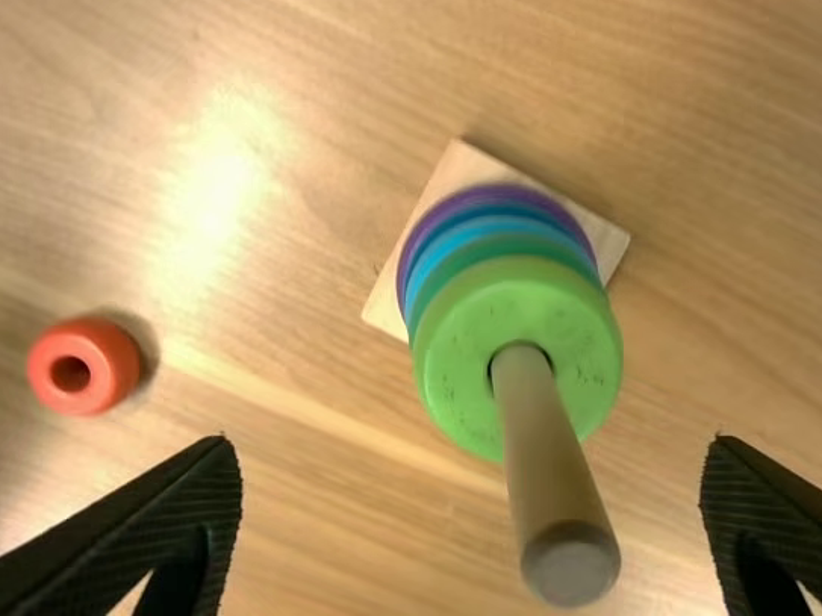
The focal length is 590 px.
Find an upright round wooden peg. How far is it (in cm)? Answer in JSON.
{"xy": [559, 497], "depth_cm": 9.1}
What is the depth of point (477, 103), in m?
0.245
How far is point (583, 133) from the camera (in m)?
0.248
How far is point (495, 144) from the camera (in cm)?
24.9
